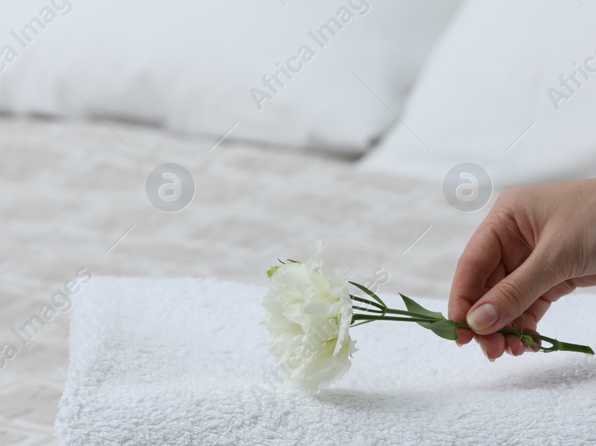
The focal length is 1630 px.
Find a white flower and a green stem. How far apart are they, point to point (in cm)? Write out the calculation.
White flower: pixel (309, 320), depth ≈ 80.9 cm
Green stem: pixel (519, 334), depth ≈ 86.3 cm
Difference across the image ≈ 11.1 cm
Depth difference = 86.3 - 80.9 = 5.4 cm
Total distance = √(difference across the image² + depth difference²) = √(11.1² + 5.4²) = 12.3 cm
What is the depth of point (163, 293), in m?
0.96
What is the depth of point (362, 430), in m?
0.80
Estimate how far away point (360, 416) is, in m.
0.81
